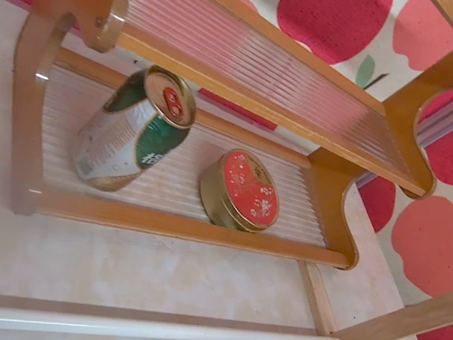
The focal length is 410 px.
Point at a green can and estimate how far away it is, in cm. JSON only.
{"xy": [140, 126], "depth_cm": 31.6}
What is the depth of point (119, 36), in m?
0.25
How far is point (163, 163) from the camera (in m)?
0.48
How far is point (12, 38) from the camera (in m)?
0.41
